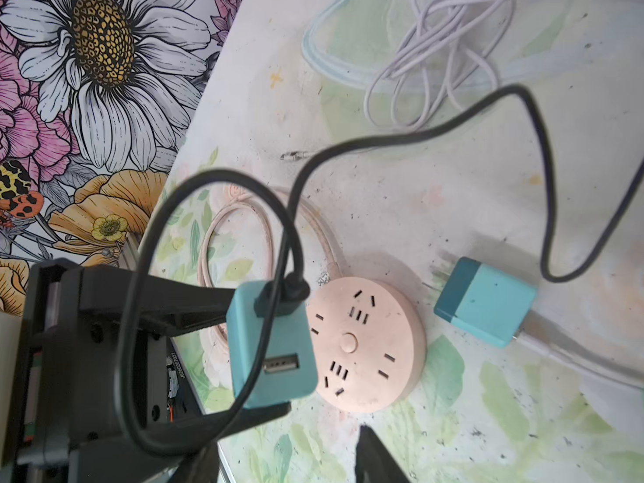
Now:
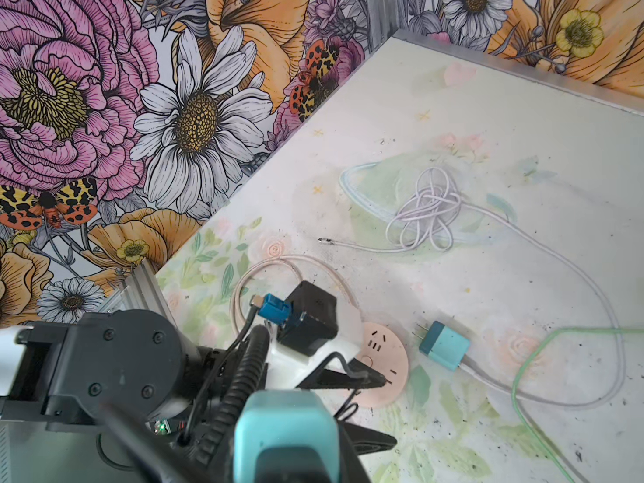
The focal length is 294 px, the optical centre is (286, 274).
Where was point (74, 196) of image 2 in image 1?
[7, 187]
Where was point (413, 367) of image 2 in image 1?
[431, 340]
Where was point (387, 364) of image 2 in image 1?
[380, 344]
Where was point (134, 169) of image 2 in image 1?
[56, 133]
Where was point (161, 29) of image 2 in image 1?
out of view
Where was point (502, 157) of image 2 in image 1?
out of view
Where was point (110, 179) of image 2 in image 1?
[35, 154]
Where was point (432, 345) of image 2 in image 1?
[455, 306]
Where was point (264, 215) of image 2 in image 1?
[220, 142]
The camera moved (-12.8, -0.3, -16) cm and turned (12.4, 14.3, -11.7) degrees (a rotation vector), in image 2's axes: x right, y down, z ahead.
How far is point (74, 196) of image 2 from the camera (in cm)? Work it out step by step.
Same point in image 1: (7, 187)
Lens distortion: small
Without the rotation = (7, 187) rotated by (-12.4, -14.3, 11.7) degrees = (-121, 160)
Shift in x = -121 − 74 = -195 px
Pixels from centre = -121 − 286 = -407 px
Depth = (focal length × move right − pixels from centre × move ahead) / shift = (294 × (-12.8) − (-407) × (-16)) / (-195) = (-3763.2 − 6512) / (-195) = -10275.2 / (-195) = 52.7 cm
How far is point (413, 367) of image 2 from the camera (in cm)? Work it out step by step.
Same point in image 1: (431, 340)
Lens distortion: small
Without the rotation = (431, 340) rotated by (-12.4, -14.3, 11.7) degrees = (334, 424)
Shift in x = 334 − 413 = -79 px
Pixels from centre = 334 − 286 = 48 px
Depth = (focal length × move right − pixels from centre × move ahead) / shift = (294 × (-12.8) − 48 × (-16)) / (-79) = (-3763.2 − (-768)) / (-79) = -2995.2 / (-79) = 37.9 cm
